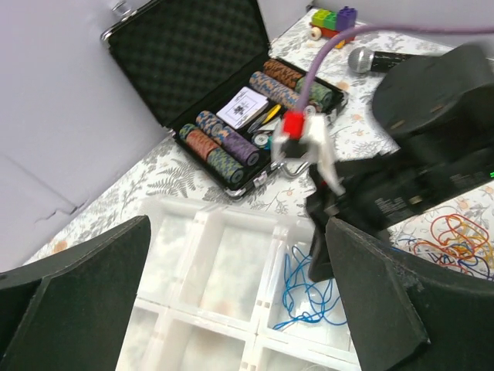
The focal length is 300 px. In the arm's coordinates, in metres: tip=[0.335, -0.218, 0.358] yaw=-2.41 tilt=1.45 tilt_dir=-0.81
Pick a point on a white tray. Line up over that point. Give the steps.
White tray: pixel (211, 287)
Spot straight below the gripper: (287, 327)
Error right in the image: about -0.114 m
Error up in the image: about 0.060 m
Image right, in the arm's axes = (cos(yaw), sin(yaw)) = (cos(-2.41), sin(-2.41)) = (-0.744, -0.668)
Image up, in the arm's axes = (-sin(yaw), cos(yaw)) = (0.668, -0.744)
Move = error right * image right + error up * image up = -0.114 * (-0.744, -0.668) + 0.060 * (0.668, -0.744) = (0.125, 0.032) m
Target = tip + move = (0.335, -0.218) + (0.125, 0.032) = (0.460, -0.186) m
Distance to move = sqrt(0.125^2 + 0.032^2) = 0.129 m
Lined up to begin with (within 0.02 m)? 0.129 >= 0.02, so no
